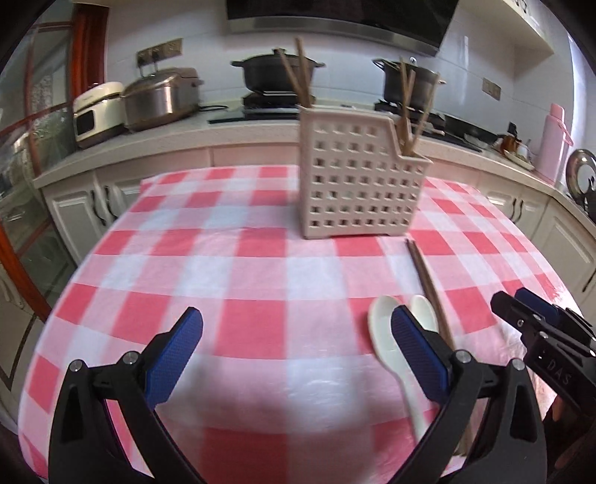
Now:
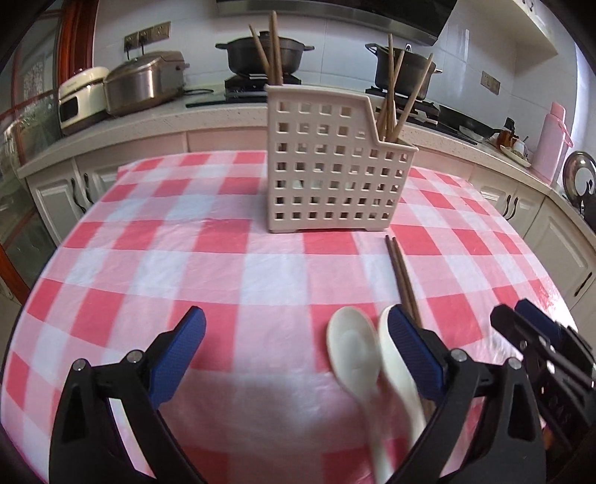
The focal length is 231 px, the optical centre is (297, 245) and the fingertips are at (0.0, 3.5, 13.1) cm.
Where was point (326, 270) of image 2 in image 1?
[359, 269]
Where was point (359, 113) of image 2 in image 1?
[382, 132]
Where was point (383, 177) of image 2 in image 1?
[403, 187]
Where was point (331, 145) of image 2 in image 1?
[359, 160]
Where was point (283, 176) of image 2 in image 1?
[319, 188]
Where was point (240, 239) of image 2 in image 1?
[279, 245]
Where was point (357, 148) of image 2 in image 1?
[380, 163]
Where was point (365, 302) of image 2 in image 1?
[394, 295]
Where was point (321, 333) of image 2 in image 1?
[360, 321]
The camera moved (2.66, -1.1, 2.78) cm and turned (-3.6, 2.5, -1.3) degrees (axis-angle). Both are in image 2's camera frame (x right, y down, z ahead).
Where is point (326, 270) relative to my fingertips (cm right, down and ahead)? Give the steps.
In image 1: (359, 269)
Lens distortion: small
Without the rotation = (359, 269) rotated by (3.6, -2.5, 1.3) degrees = (348, 255)
Disparity in x = 348 − 326 = 22 px
Pixels from centre = 348 − 297 = 51 px
Depth = (focal length × move right − pixels from centre × move ahead) ÷ disparity = (231 × 2.66 − 51 × 2.78) ÷ 22 = (614.46 − 141.78) ÷ 22 = 472.68 ÷ 22 = 21.5 cm
Right of the camera = (x − centre x) × depth ÷ focal length = (326 − 297) × 21.5 ÷ 231 = 2.7 cm
Down from the camera = (y − centre y) × depth ÷ focal length = (270 − 245) × 21.5 ÷ 231 = 2.3 cm
Offset = (right, down, depth) − fingertips = (2.7, 2.3, 21.5) − (0.0, 3.5, 13.1) = (2.7, -1.2, 8.4) cm
Between the fingers? no
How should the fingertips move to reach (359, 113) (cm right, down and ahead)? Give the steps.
In image 1: (382, 132)
Lens distortion: too large to triangulate
Depth by eye ≈ 16.5 cm
Right of the camera ≈ 5.2 cm
Down from the camera ≈ -11.0 cm
Offset = (right, down, depth) − fingertips = (5.2, -11.0, 16.5) − (0.0, 3.5, 13.1) = (5.2, -14.5, 3.4) cm
Between the fingers? no
